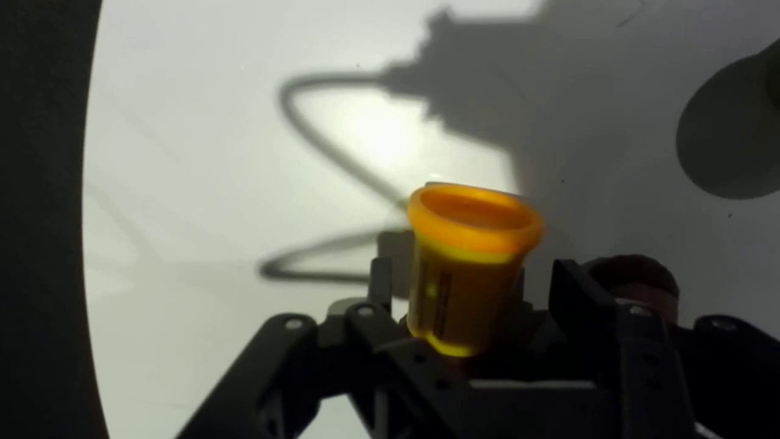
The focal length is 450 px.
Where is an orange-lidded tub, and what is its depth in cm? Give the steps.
Position in the image: (457, 299)
Opposite edges: (414, 243), (512, 292)
Apparent span = sqrt((512 - 414)^2 + (292 - 243)^2) = 110 px
Real span: about 3.9 cm
Depth = focal length * real span / apparent span = 450 * 3.9 / 110 = 16.0 cm
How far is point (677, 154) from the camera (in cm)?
18.0
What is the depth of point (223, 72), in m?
0.196
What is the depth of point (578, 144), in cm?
18.4
